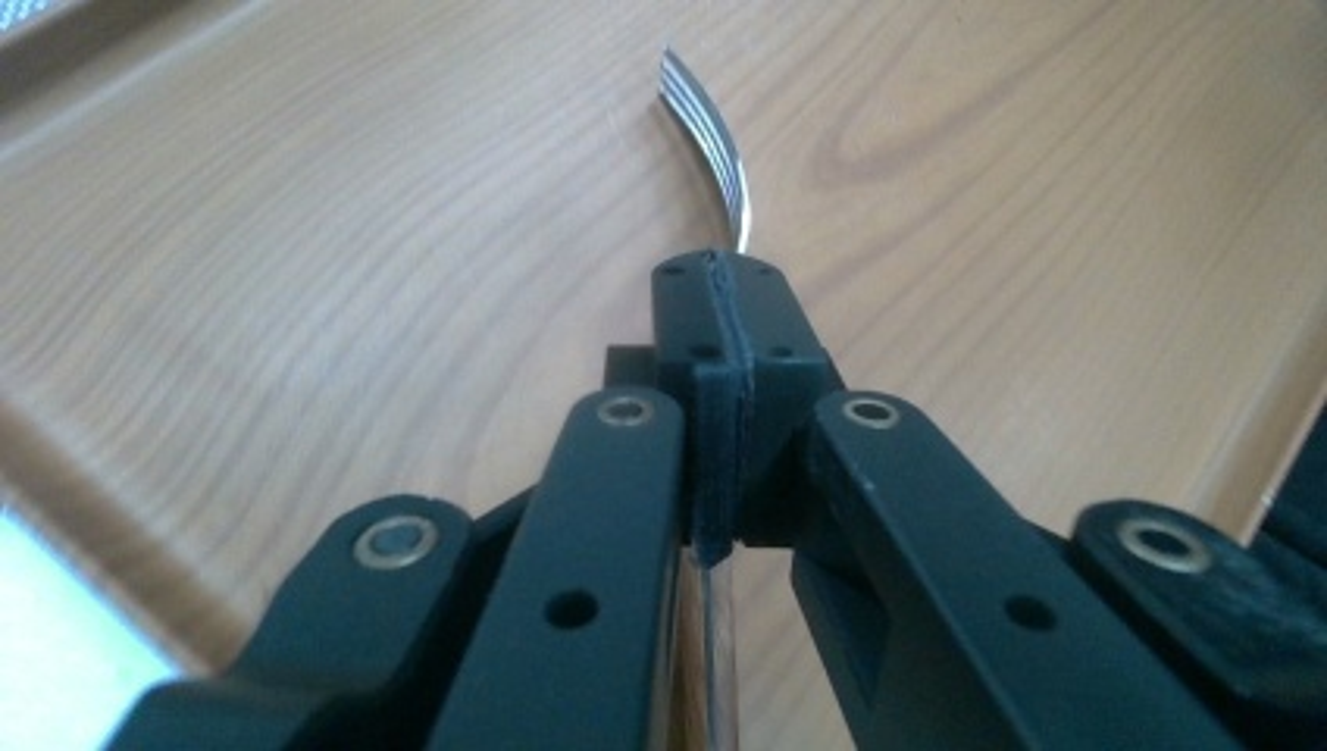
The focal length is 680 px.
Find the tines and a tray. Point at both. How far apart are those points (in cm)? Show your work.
Tines: pixel (708, 132), depth ≈ 16.3 cm
Tray: pixel (311, 236), depth ≈ 13.8 cm
Gap across the image ≈ 8.8 cm
Depth gap = 16.3 - 13.8 = 2.5 cm
Straight-line distance = sqrt(gap across the image^2 + depth gap^2) = sqrt(8.8^2 + 2.5^2) = 9.1 cm
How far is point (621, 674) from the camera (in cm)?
4.8
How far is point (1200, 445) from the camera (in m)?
0.188
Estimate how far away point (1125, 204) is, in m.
0.196
